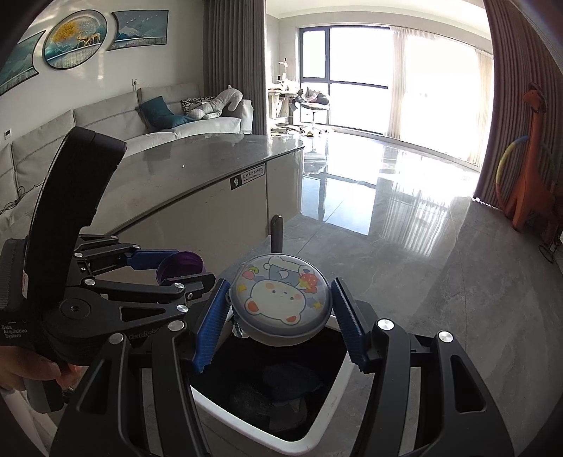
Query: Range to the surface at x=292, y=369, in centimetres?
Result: around 39.2 cm
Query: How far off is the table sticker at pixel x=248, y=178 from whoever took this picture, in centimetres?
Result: around 48.1 cm
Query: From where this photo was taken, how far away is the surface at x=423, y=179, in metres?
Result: around 1.639 m
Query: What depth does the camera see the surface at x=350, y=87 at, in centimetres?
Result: around 302.1 cm
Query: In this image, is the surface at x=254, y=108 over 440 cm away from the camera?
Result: no
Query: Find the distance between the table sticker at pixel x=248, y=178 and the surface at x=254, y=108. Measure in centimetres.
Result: around 209.5 cm
